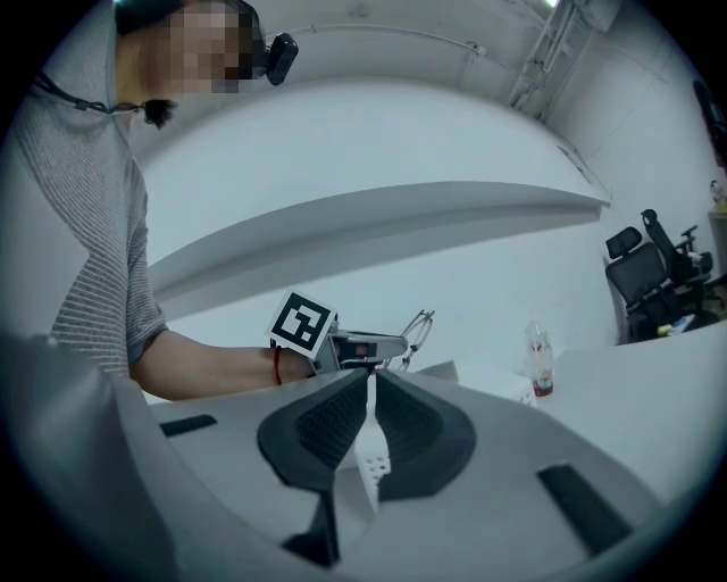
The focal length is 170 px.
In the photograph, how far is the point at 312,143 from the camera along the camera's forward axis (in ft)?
1.440

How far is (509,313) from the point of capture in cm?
51.7

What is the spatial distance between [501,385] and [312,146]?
76.4cm

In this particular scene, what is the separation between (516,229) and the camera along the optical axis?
2.059ft

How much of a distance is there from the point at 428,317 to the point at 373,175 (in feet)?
1.454

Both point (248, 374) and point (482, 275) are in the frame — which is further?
point (482, 275)

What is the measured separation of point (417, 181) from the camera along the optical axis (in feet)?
1.429

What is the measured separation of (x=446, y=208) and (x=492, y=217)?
0.250m

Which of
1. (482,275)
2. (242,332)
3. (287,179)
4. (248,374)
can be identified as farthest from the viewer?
(482,275)

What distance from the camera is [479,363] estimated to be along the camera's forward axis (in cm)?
46.8

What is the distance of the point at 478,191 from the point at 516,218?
343 millimetres

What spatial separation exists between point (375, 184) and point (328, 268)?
27.9cm

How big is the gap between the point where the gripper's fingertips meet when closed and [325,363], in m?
0.095

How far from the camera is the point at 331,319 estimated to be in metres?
0.193

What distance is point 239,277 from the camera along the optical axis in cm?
50.5

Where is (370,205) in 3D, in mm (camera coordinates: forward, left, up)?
(483, -13, 242)

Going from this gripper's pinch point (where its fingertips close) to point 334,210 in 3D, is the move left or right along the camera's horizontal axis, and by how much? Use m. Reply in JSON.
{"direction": "left", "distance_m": 0.085}

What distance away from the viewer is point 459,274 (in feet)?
1.779

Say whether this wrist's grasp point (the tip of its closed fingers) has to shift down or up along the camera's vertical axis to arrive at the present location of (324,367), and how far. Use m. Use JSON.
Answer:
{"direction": "down", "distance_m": 0.041}

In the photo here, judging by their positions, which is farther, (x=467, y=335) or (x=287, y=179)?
(x=467, y=335)

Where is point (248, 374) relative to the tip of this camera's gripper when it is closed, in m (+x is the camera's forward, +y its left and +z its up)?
(0.061, 0.134, -0.052)

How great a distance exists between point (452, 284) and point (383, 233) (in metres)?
0.288

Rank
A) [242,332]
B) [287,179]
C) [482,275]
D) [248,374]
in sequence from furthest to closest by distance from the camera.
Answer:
[482,275] → [242,332] → [287,179] → [248,374]

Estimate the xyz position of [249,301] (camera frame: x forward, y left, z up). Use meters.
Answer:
(0.485, 0.374, -0.050)

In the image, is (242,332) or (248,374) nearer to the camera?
(248,374)

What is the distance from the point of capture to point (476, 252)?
57.1 centimetres

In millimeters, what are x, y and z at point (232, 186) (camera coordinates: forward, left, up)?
(399, 407, 302)
